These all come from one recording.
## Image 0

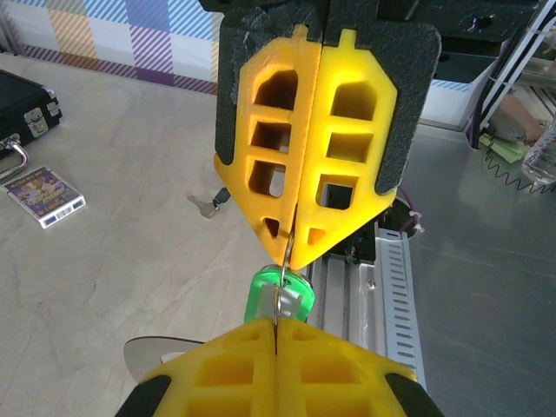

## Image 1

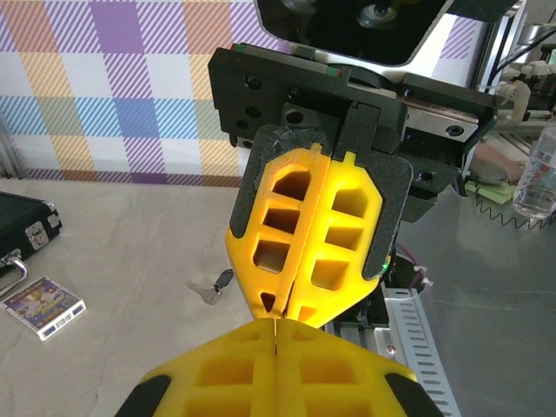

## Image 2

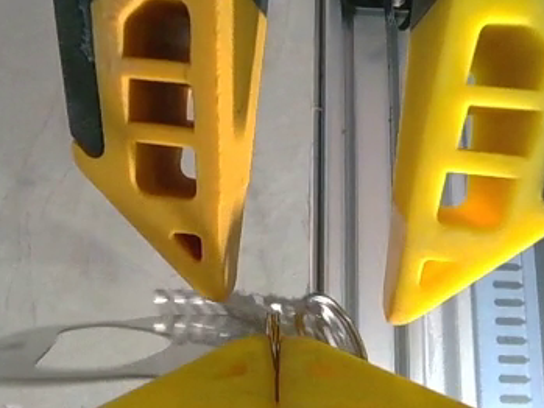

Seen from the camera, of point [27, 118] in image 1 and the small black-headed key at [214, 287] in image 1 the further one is point [27, 118] in image 1.
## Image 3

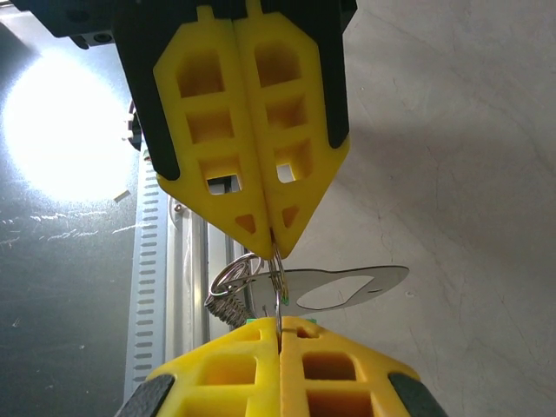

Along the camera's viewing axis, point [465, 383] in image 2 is 367mm out.
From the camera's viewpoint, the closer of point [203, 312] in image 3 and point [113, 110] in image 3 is point [203, 312] in image 3.
